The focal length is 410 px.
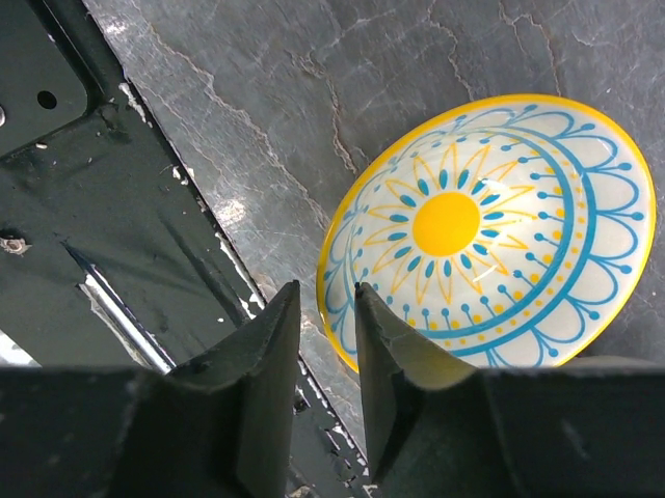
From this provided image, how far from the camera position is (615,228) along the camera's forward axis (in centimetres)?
14.9

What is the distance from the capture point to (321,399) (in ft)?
0.782

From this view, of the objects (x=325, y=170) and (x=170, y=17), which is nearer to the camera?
(x=170, y=17)

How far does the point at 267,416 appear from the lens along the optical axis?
2.82 inches

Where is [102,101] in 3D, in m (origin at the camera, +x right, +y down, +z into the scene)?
(-0.087, -0.057, 0.153)

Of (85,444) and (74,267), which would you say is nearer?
(85,444)

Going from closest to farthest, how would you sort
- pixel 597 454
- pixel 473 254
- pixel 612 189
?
pixel 597 454, pixel 612 189, pixel 473 254

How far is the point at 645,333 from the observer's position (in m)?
0.244

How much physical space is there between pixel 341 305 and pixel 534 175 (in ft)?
0.295

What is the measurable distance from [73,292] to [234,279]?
73 millimetres

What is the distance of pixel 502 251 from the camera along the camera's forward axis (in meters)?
0.172

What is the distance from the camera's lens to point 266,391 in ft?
0.230

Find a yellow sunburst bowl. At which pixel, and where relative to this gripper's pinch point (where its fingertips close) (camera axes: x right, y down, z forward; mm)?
[488, 233], offset (69, -24, 23)

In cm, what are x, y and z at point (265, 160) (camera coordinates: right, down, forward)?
(-2.8, -3.8, 17.1)

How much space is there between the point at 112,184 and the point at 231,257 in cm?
5.8

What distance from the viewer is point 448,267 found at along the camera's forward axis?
0.583 ft

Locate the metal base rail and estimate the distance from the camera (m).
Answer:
(124, 240), 0.178 m

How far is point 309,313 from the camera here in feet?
0.687

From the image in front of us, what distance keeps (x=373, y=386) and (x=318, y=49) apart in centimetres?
12.6
